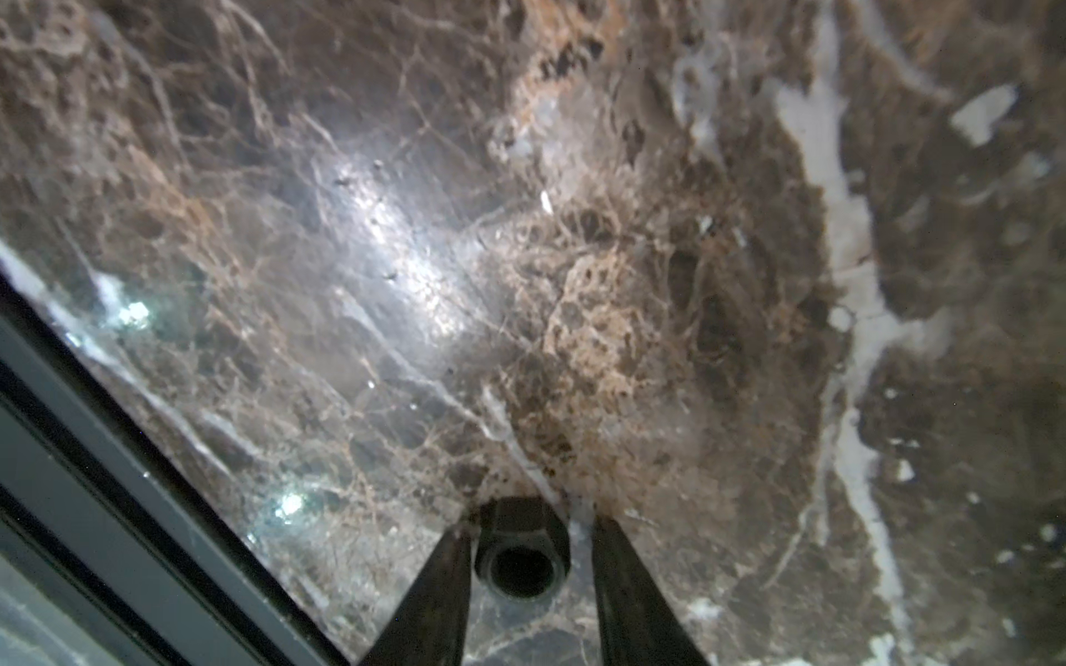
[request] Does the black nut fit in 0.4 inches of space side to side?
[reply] No.
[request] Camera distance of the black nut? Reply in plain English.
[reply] Around 3.4 inches.
